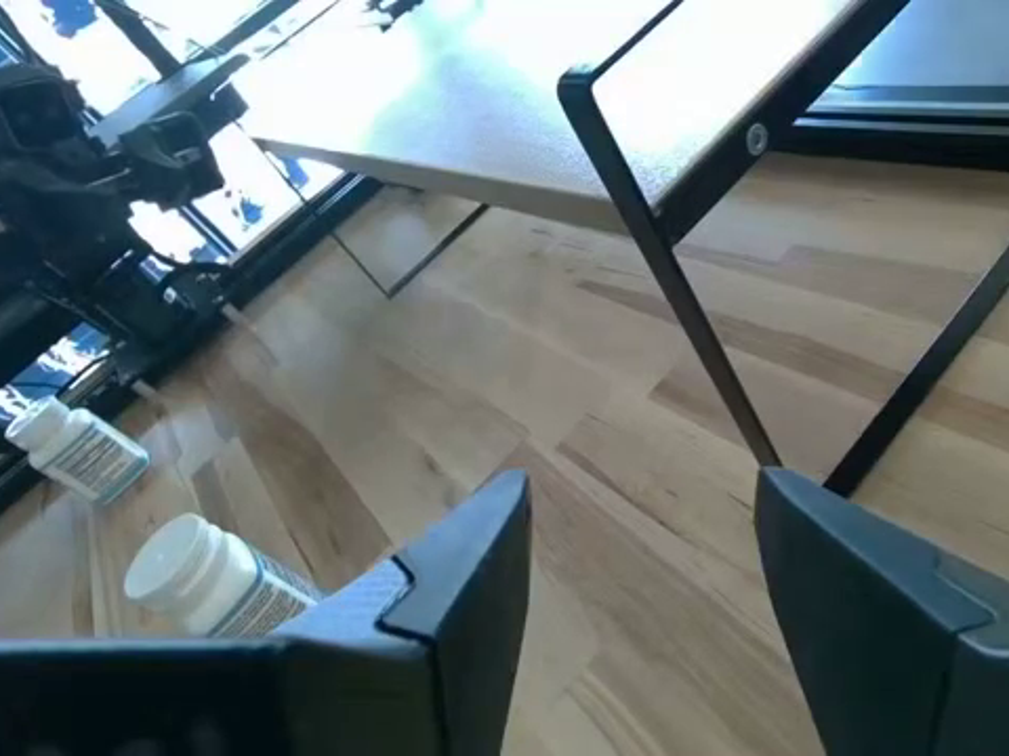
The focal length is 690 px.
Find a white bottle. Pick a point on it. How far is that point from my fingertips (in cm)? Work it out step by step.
Where the fingertips would meet: at (654, 497), depth ≈ 10.9 cm
White bottle: at (78, 448), depth ≈ 49.7 cm
Ahead = object depth - fingertip depth = 49.7 - 10.9 = 38.8 cm
Right of the fingertips ≈ -38.5 cm
Down from the fingertips ≈ 3.1 cm
Distance = √(ahead² + right² + down²) = √(38.8² + (-38.5)² + 3.1²) = 54.7 cm
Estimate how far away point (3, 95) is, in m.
0.465
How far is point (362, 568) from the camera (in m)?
0.350
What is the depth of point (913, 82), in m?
0.398
